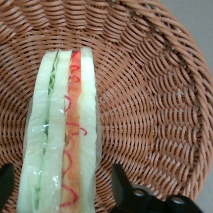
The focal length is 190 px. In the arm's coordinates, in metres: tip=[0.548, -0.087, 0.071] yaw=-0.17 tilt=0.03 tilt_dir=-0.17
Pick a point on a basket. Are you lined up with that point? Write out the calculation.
Basket: at (157, 85)
Spot straight below the gripper: (64, 169)
Error right in the picture ≈ 0.098 m
Error up in the picture ≈ 0.068 m
Picture right, in the arm's axes = (cos(yaw), sin(yaw)) = (cos(-0.17), sin(-0.17)) = (0.986, -0.169)
Picture up, in the arm's axes = (-sin(yaw), cos(yaw)) = (0.169, 0.986)
Move = error right * picture right + error up * picture up = 0.098 * (0.986, -0.169) + 0.068 * (0.169, 0.986) = (0.108, 0.050) m
New position = tip + move = (0.548, -0.087) + (0.108, 0.050) = (0.656, -0.037) m
Distance to move = sqrt(0.108^2 + 0.050^2) = 0.119 m
Lined up (within 0.02 m)? 0.119 >= 0.02, so no
